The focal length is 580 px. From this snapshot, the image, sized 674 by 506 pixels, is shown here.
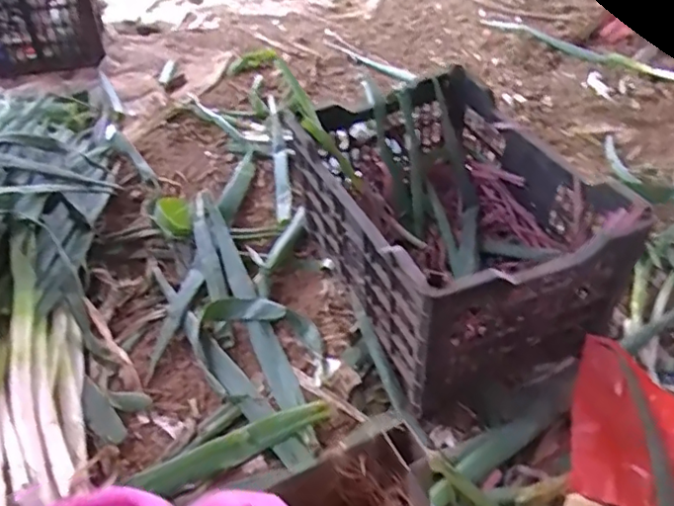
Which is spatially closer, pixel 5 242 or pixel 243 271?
pixel 5 242

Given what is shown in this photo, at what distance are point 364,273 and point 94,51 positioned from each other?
3.935ft

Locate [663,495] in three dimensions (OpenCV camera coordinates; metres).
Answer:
(0.387, 0.287, 0.688)

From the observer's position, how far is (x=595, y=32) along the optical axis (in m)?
1.65

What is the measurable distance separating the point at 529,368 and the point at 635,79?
0.97m

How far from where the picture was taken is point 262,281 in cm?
102.2

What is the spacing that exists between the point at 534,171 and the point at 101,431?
74.6 centimetres

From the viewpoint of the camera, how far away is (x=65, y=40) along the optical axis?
1556mm

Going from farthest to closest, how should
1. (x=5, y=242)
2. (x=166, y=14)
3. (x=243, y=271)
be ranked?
(x=166, y=14)
(x=243, y=271)
(x=5, y=242)

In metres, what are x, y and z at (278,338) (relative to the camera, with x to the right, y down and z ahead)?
(-0.095, 0.139, 0.941)

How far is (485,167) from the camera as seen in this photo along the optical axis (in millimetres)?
1002

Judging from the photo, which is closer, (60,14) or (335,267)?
(335,267)

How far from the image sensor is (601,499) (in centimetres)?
68.6

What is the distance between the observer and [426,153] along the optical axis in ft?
3.50

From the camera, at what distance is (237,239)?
1086 millimetres

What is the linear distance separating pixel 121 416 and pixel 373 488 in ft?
1.70

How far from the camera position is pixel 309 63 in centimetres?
160.7

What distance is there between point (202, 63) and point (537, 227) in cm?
109.1

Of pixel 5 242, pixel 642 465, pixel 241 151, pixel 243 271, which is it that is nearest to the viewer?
pixel 642 465

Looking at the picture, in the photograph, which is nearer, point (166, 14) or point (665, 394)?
point (665, 394)

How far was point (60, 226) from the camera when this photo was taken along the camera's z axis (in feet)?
3.35

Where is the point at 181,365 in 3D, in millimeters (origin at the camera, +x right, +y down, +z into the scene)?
(-243, 175, 908)
